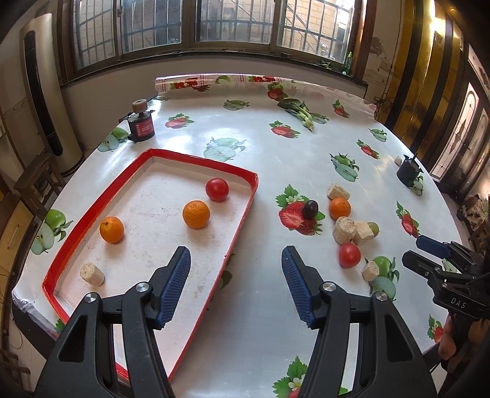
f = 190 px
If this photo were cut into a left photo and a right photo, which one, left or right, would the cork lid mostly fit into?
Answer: left
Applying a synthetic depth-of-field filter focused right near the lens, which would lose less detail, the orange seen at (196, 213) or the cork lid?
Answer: the orange
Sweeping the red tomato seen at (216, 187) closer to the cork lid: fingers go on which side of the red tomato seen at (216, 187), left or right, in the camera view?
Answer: right
